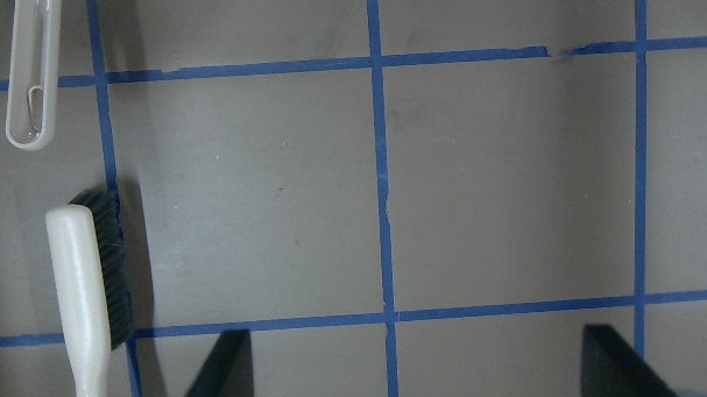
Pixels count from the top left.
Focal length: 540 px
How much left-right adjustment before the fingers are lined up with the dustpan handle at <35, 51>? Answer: Left: 26.4 cm.
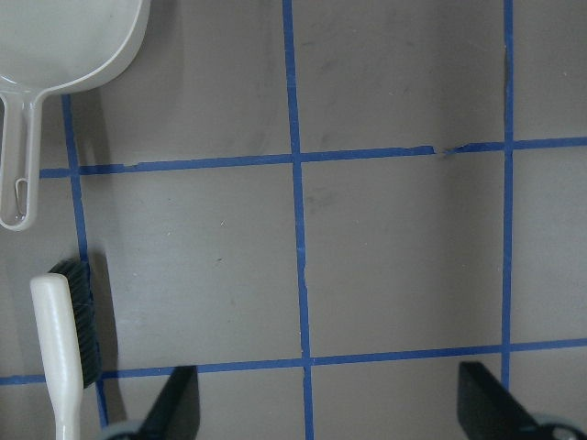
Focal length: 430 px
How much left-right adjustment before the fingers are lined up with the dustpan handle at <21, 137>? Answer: Left: 26.4 cm.
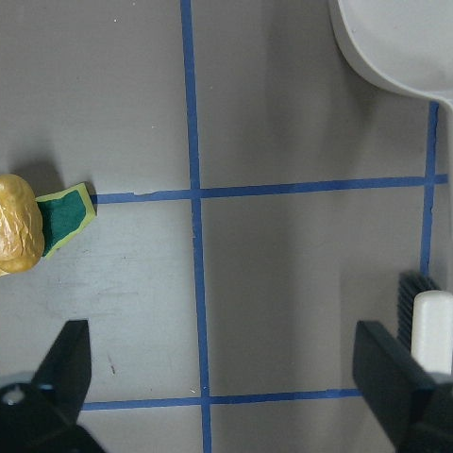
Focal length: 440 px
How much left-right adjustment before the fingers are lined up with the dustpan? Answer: Right: 19.7 cm.
